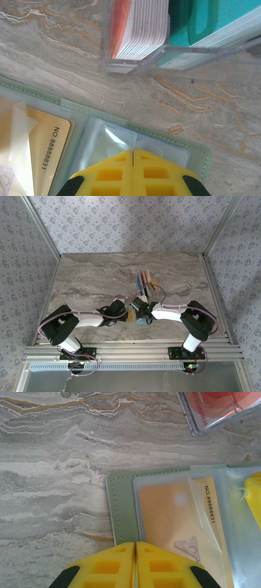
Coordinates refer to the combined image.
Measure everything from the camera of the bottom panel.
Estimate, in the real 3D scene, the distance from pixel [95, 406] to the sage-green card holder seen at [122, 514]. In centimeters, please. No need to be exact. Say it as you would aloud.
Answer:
Seven centimetres
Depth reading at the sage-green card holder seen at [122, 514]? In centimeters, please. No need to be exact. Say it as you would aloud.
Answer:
Ten centimetres
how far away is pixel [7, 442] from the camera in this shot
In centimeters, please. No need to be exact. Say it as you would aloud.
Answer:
Eight centimetres
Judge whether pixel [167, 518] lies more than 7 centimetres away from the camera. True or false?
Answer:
True
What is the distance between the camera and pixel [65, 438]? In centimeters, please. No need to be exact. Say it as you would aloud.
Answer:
Nine centimetres
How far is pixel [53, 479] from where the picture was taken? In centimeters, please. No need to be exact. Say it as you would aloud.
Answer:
Eight centimetres
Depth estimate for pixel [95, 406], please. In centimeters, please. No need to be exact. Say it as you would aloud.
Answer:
Ten centimetres
